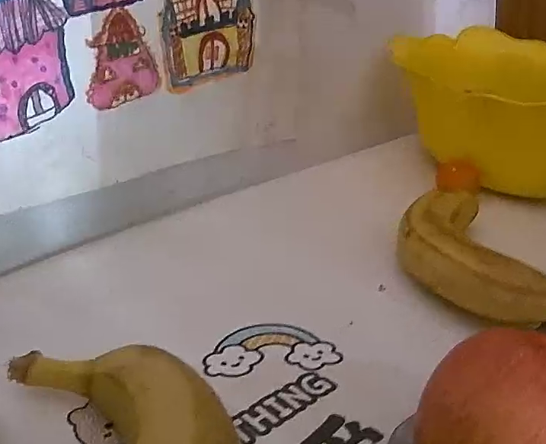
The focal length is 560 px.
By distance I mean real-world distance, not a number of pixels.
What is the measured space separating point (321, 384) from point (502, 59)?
42.1 centimetres

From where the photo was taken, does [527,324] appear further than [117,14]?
No

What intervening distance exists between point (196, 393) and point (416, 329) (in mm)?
132

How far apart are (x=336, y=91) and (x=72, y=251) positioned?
26.4 cm

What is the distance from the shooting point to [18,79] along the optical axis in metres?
0.270

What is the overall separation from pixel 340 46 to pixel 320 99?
51 mm

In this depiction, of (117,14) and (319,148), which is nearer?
(117,14)

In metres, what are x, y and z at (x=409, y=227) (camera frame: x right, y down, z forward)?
(0.072, 0.001, 0.299)

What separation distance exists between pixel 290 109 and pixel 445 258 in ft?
0.688

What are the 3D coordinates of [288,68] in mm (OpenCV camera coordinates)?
(14, -116, 422)

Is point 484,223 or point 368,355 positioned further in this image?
point 484,223

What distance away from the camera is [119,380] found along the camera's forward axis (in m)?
0.177

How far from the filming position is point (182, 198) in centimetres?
37.7

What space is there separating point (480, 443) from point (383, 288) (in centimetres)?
16.1

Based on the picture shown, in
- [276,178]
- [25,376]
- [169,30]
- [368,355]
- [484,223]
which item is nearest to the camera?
[25,376]

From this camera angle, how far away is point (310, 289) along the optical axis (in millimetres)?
287

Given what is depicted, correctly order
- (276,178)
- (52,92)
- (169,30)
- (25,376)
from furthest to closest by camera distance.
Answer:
(276,178) > (169,30) > (52,92) > (25,376)

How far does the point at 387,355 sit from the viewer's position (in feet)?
0.781

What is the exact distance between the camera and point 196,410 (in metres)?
0.149

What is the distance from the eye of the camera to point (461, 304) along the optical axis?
0.257m

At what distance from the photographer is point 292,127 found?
0.442 m

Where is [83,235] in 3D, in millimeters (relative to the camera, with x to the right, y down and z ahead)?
(-114, 6, 332)

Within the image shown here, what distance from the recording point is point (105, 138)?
1.024ft
